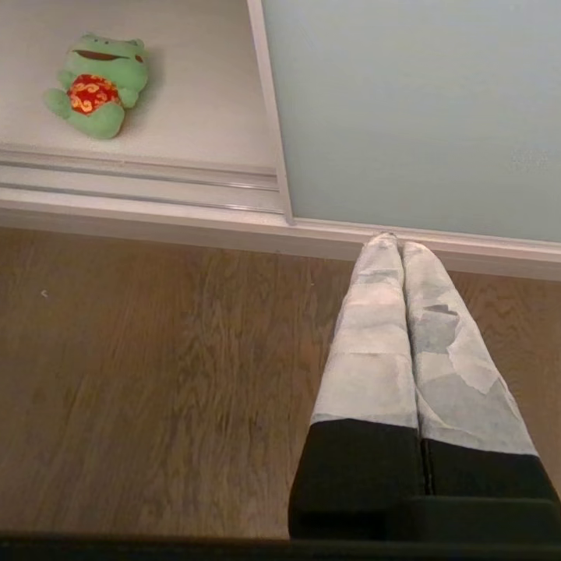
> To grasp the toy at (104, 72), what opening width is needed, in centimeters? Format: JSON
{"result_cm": 11.5}
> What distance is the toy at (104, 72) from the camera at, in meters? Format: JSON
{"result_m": 0.737}
